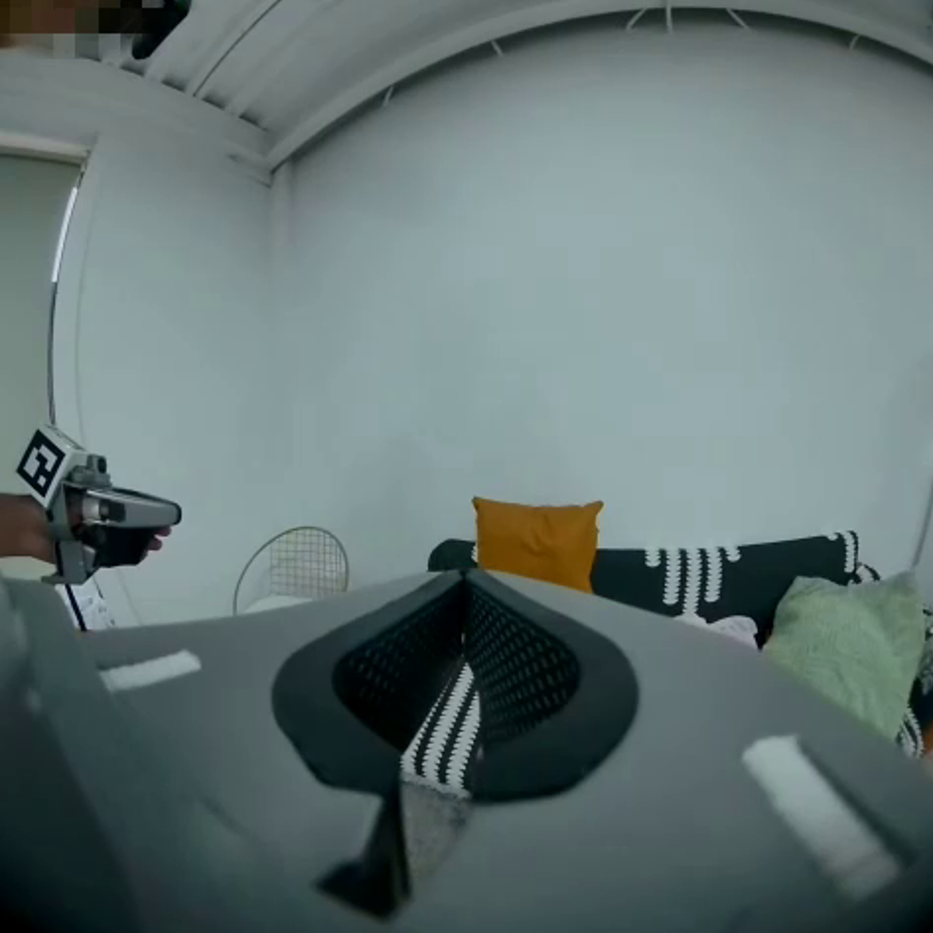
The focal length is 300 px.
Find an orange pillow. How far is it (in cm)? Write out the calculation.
Position in the image: (535, 537)
Opposite edges: (476, 531), (597, 547)
Size in the image = √((597 - 476)² + (547 - 531)²) = 122 px
Physical size ≈ 42.0 cm
Distance from the camera = focal length × physical size / size in the image = 300 × 42.0 / 122 = 103.3 cm
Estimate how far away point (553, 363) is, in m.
1.099
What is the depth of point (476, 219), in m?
1.110
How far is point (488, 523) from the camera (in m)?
1.022
